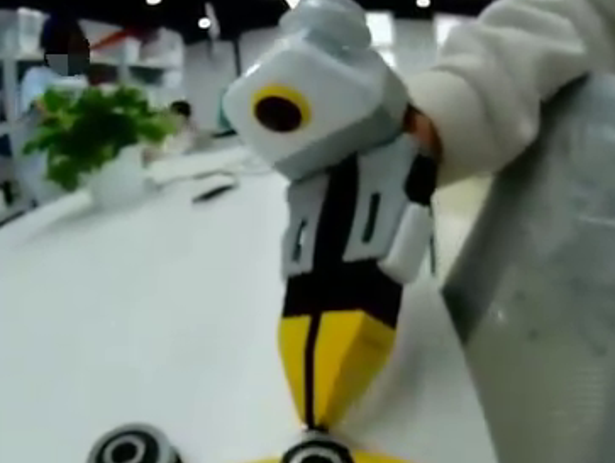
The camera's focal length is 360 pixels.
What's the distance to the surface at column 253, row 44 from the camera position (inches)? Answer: 193.7 inches
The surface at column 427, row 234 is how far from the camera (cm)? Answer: 14.4 centimetres
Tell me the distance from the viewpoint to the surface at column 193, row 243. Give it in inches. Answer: 16.7 inches
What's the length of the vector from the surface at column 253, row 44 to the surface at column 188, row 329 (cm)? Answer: 556.3 centimetres
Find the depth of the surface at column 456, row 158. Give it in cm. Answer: 21.5 centimetres
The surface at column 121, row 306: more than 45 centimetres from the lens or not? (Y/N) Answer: N
